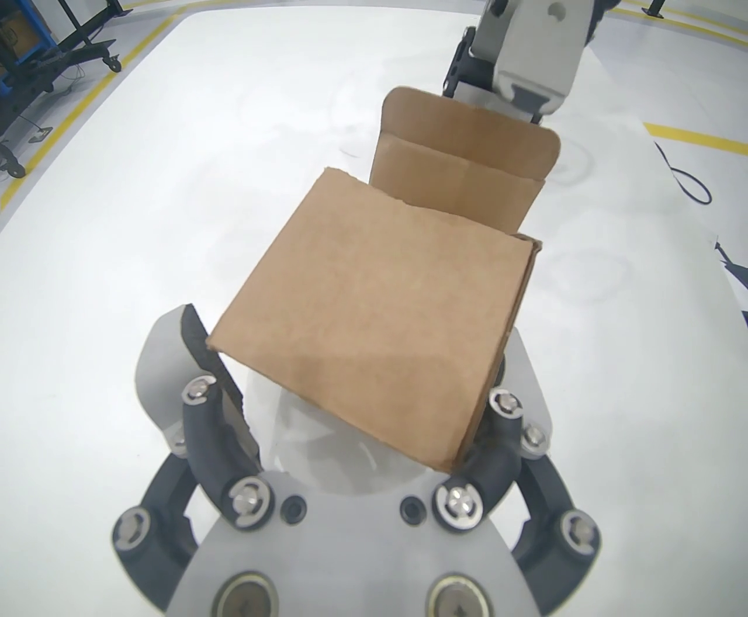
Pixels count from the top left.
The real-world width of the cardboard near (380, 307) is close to 3.6 in.
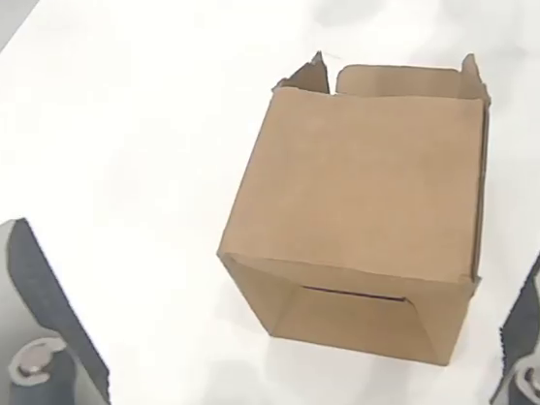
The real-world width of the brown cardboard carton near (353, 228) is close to 3.3 in.
